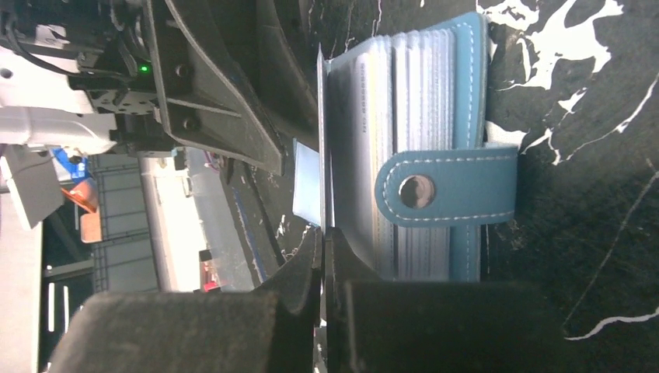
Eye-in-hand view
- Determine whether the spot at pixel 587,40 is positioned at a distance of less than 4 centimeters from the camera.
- no
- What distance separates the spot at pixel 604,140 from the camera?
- approx. 8.3 centimeters
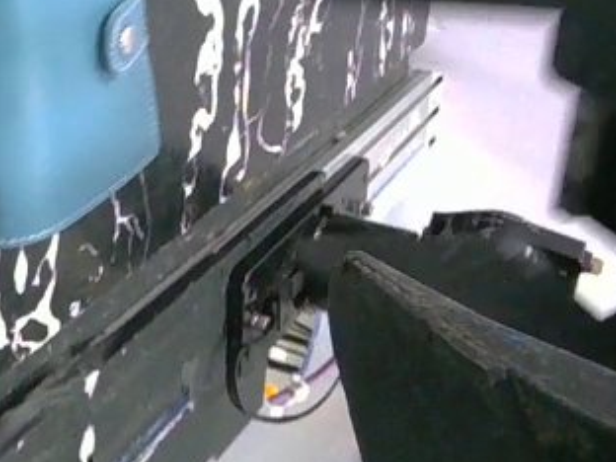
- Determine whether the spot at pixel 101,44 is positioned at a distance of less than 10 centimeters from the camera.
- no
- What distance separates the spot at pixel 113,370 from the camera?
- approx. 37.2 centimeters
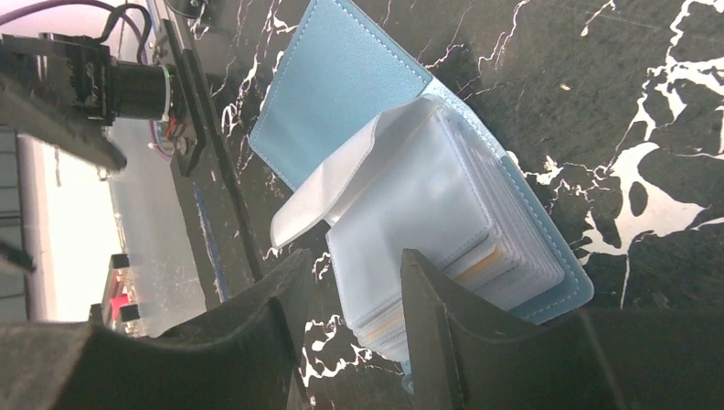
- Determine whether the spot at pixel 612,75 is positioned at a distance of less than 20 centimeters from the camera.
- yes
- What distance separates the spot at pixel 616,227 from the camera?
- approx. 12.4 centimeters
